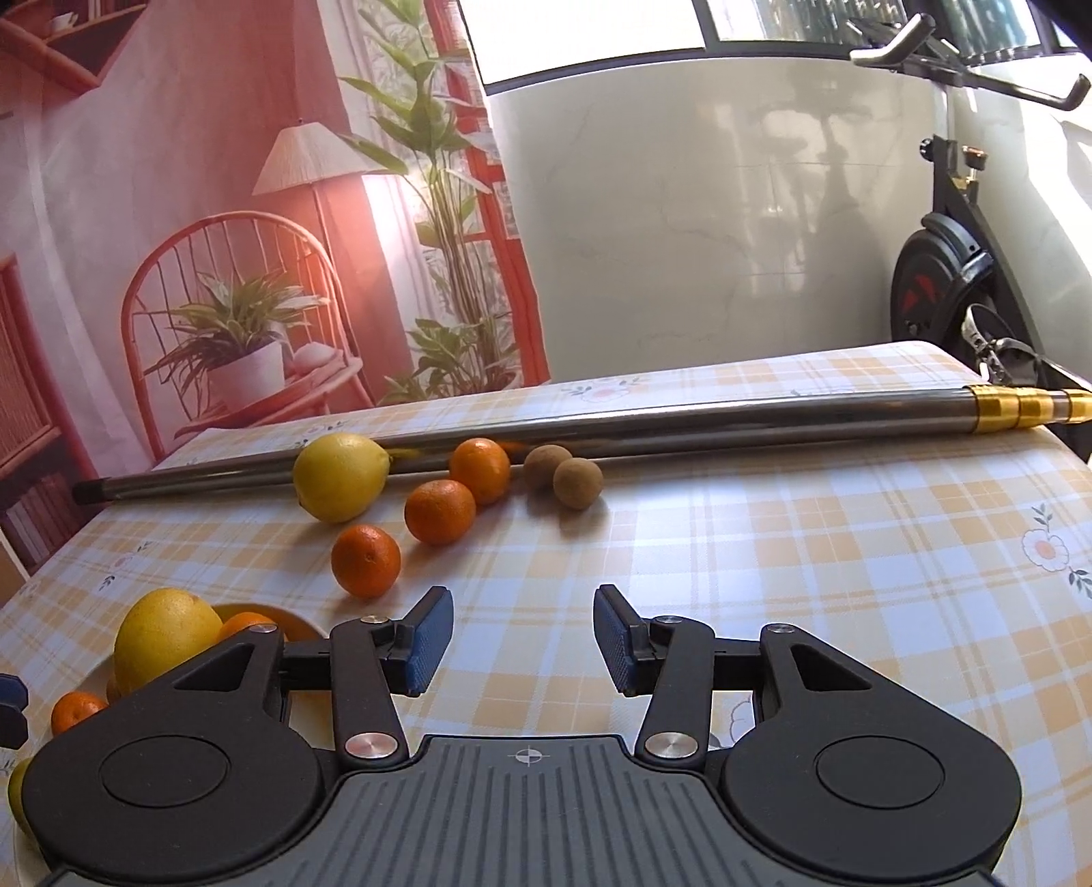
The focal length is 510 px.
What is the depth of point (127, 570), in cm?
32.9
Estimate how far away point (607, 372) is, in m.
1.39
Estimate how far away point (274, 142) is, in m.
0.67
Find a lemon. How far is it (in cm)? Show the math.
Pixel: (339, 472)
Edge pixels: (306, 510), (370, 439)
Size in the image = √((370 − 306)² + (510 − 439)²) = 96 px
True size ≈ 5.9 cm
Distance = focal length × true size ÷ size in the image = 510 × 5.9 ÷ 96 = 31.3 cm
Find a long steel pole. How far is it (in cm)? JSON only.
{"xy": [888, 417], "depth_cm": 23.8}
